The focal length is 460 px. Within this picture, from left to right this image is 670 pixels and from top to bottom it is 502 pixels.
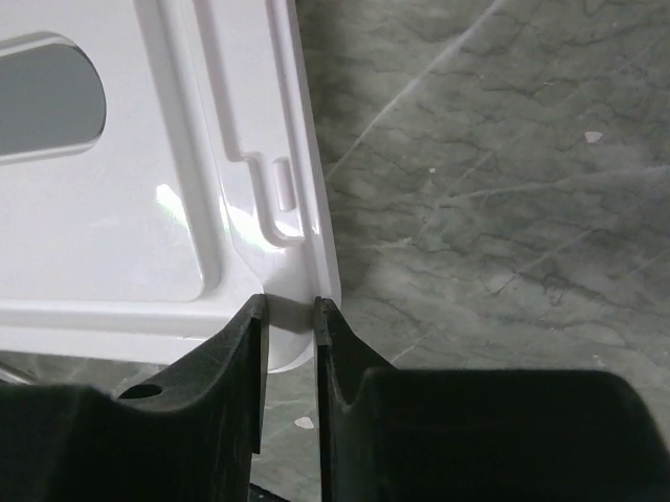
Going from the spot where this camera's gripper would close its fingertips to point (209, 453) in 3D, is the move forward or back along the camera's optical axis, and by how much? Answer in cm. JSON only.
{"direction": "back", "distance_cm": 9.4}

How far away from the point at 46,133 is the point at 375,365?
167 millimetres

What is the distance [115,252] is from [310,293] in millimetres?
94

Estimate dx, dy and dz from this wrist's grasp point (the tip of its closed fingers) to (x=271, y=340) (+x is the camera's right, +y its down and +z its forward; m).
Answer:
(-0.010, 0.015, 0.020)

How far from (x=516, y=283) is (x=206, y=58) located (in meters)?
0.133

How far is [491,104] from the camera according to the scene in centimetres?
14.1

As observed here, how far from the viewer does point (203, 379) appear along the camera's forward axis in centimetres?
7.9

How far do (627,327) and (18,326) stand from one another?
0.275 m

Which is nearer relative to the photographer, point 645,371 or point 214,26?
point 214,26

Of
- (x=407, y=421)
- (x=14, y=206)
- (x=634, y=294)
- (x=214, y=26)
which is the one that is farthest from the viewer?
(x=14, y=206)

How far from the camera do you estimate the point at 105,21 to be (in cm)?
15.0

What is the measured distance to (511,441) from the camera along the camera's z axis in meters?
0.032

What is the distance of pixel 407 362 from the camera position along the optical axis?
19.9cm

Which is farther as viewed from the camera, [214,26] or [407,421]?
[214,26]

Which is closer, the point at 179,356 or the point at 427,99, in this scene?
the point at 427,99

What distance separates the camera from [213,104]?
5.79 inches

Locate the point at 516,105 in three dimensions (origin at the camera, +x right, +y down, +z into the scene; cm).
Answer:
(5.5, -4.4, 14.0)

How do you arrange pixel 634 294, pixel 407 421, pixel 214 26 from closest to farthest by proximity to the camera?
pixel 407 421 < pixel 214 26 < pixel 634 294

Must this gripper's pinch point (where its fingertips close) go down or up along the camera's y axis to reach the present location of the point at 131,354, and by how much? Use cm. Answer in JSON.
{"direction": "down", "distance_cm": 3.0}

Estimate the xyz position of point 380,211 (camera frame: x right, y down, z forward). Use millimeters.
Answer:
(16, -14, 167)

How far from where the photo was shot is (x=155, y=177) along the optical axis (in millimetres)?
174

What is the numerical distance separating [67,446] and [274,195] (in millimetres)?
129

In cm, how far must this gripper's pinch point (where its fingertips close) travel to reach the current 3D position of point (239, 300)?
5.1

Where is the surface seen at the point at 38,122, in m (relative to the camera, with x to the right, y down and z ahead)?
(-0.119, -0.051, 0.175)

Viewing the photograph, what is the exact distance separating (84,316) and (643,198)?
23.5cm

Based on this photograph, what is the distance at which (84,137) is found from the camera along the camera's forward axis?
17.3cm

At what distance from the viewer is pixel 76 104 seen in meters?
0.167
